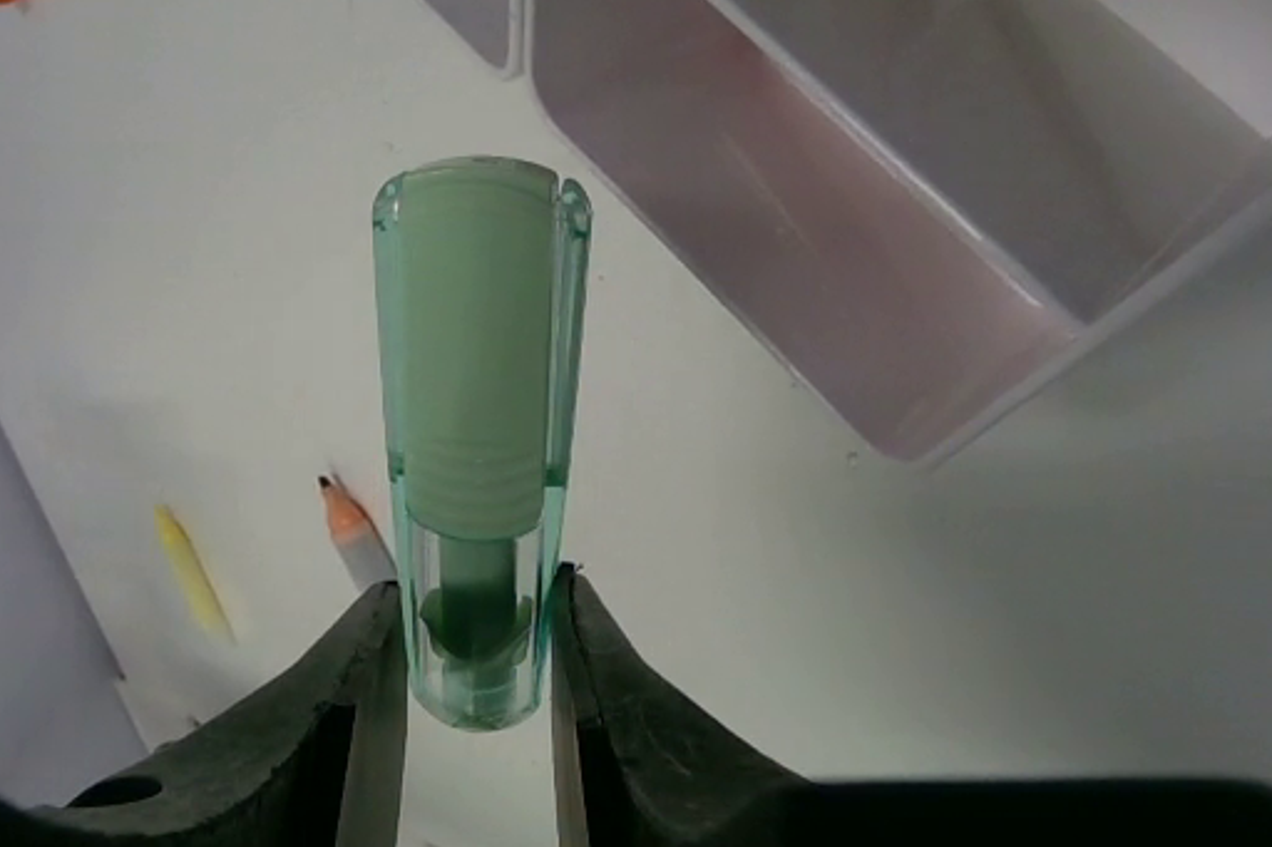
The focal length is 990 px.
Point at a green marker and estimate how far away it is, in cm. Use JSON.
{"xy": [480, 237], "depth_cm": 12.0}
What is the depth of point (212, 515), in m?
0.579
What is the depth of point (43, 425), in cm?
76.4
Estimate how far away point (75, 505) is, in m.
0.799
